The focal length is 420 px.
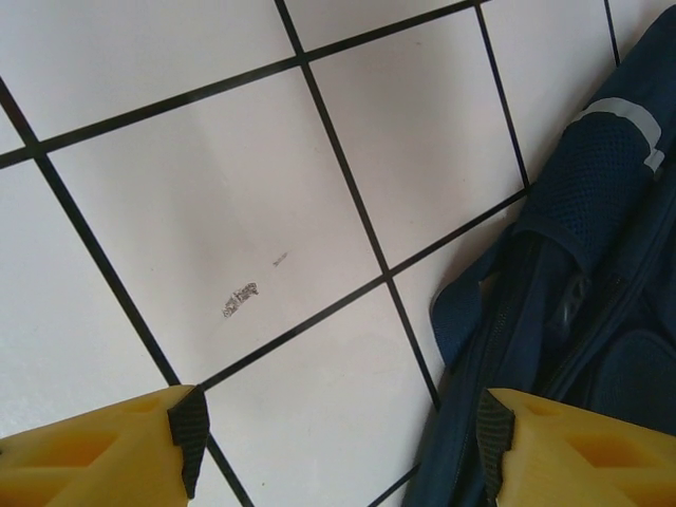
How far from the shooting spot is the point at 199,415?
0.090 meters

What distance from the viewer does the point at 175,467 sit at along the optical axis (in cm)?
7.9

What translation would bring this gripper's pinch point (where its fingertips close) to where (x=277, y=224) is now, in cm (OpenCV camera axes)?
(-2.5, -4.7, 7.6)

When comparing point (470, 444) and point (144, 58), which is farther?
point (470, 444)

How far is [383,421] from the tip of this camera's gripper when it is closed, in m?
0.118

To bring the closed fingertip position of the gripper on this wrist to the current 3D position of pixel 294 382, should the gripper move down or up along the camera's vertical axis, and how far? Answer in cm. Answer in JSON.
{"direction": "down", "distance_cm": 2.0}

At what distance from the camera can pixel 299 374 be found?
0.588ft

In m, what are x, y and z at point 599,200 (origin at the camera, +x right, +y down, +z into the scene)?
(0.128, -0.027, 0.201)

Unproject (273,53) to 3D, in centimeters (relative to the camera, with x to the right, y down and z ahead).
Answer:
(-2.5, -7.9, 16.3)

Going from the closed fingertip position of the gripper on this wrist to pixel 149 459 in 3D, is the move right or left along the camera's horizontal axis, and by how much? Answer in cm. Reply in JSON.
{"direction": "left", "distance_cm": 3.2}

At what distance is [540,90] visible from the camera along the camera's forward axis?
0.227 meters

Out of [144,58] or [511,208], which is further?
[511,208]

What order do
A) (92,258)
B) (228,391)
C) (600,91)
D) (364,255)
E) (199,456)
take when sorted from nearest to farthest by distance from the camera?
(199,456) → (92,258) → (228,391) → (364,255) → (600,91)

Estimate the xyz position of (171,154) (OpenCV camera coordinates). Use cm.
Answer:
(-5.9, -3.6, 15.0)

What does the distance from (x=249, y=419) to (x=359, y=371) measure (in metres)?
0.053

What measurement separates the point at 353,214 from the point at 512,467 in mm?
123

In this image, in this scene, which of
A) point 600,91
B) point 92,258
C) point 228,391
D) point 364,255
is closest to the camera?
point 92,258

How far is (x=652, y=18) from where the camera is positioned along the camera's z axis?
26.4 cm

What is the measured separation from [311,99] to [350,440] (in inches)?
6.00

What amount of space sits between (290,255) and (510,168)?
0.429ft

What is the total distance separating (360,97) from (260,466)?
0.534ft

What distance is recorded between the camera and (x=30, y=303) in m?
0.135

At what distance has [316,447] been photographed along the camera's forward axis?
0.609 ft

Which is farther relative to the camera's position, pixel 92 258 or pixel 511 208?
pixel 511 208

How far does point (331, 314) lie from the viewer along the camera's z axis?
0.183 meters

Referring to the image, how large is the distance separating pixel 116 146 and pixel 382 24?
12.2 cm

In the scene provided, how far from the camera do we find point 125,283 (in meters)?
0.147
